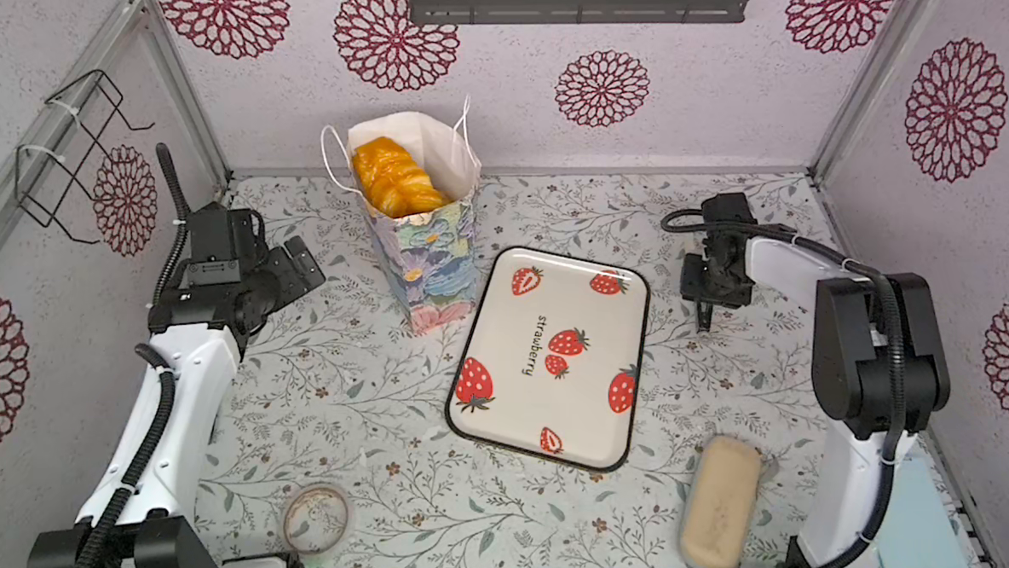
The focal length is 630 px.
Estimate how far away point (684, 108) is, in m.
1.183
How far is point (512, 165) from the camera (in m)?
1.284
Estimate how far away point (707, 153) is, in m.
1.278
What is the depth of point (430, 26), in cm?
104.4
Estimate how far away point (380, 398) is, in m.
0.949
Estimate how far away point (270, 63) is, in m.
1.093
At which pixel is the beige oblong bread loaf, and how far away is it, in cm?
(724, 481), 83.8 cm
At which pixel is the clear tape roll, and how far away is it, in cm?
(319, 513), 84.3 cm
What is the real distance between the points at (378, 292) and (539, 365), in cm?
29.6
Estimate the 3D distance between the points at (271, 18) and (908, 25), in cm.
101.7
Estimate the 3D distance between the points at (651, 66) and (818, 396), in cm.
68.1
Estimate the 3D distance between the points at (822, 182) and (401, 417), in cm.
94.8
